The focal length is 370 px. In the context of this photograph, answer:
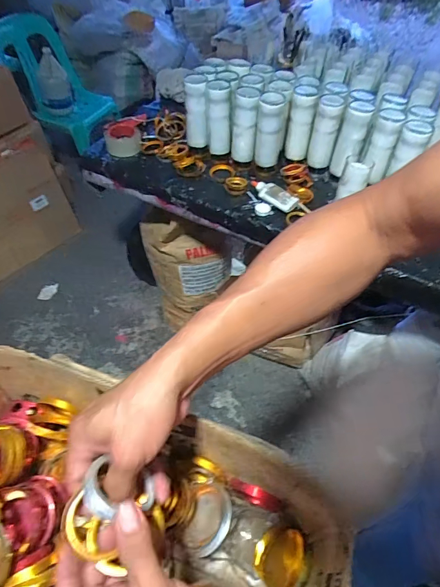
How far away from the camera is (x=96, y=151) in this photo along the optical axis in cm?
111.2

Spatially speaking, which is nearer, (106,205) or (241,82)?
(241,82)

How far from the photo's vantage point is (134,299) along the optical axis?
1581 millimetres

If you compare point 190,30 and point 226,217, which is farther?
point 190,30

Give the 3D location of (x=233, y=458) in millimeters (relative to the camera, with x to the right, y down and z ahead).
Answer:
(15, 184, 411)

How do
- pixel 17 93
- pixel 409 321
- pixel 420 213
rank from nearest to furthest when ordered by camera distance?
pixel 420 213
pixel 409 321
pixel 17 93

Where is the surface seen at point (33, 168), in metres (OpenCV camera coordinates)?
(-0.801, -0.538, 1.580)

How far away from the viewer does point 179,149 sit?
105.4 centimetres

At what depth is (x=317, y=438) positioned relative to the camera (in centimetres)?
126.1

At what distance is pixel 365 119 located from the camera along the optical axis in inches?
35.77

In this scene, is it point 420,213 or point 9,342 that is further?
point 9,342

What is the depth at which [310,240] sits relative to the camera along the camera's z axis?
0.334 meters

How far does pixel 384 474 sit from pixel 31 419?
1123 millimetres

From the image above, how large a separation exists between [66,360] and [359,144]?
0.865m

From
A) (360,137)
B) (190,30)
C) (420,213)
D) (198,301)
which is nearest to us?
(420,213)

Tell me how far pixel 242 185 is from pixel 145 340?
2.549 ft

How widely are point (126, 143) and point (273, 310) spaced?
0.920 m

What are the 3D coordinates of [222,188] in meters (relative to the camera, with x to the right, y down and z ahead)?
(0.006, -0.284, 0.997)

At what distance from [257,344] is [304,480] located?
14.3 centimetres

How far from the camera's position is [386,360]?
1126 millimetres

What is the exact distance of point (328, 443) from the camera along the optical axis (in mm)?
1249

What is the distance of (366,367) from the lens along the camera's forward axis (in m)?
1.146

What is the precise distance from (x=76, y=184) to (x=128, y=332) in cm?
80.0
